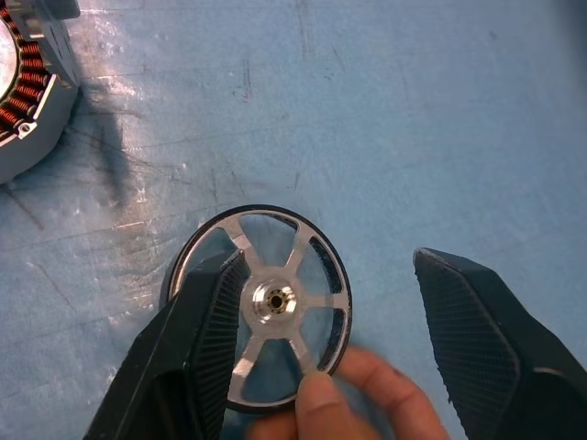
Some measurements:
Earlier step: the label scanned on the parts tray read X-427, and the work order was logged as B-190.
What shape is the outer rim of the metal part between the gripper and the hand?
The outer rim is circular.
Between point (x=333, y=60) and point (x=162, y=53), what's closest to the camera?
point (x=162, y=53)
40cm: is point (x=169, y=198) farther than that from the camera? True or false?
false
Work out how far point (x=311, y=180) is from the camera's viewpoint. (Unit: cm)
20.5cm
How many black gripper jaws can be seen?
Two.
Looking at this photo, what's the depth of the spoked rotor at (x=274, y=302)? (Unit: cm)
14.7cm
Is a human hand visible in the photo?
Yes, at the bottom.
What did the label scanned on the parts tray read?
X-427
